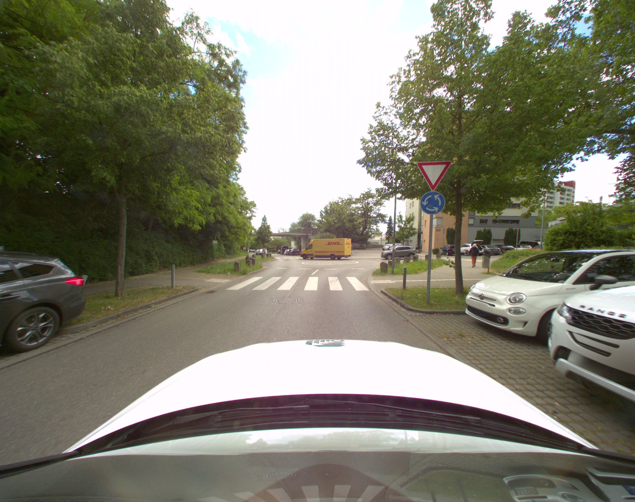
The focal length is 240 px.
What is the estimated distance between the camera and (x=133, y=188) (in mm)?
6571

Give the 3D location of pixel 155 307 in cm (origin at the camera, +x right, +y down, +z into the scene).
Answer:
(-427, 146, 610)

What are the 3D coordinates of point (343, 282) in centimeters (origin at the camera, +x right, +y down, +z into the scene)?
(98, 148, 1068)

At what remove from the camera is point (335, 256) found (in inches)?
1194

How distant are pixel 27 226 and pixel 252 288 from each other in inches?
275

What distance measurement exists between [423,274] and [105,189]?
44.3ft

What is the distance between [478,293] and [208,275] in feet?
38.7

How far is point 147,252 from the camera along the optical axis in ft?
38.0

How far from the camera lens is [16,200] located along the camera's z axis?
7339 millimetres

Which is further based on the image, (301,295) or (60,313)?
(301,295)

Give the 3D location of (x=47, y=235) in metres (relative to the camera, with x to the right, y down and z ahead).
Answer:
(-8.52, -0.42, 7.38)

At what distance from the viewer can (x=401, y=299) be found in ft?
22.3

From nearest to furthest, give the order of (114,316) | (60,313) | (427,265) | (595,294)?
1. (595,294)
2. (60,313)
3. (114,316)
4. (427,265)

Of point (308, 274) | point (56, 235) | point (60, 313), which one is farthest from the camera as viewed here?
point (308, 274)

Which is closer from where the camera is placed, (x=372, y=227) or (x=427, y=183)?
(x=427, y=183)

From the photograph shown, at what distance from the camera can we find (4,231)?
6.39m

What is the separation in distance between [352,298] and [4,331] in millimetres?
6702

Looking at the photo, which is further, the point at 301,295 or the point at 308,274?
the point at 308,274

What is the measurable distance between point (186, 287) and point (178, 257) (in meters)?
7.84

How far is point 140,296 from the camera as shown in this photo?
6556 mm

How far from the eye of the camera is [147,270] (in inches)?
455

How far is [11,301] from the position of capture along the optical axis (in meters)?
3.22

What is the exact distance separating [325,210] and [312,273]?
4895 cm
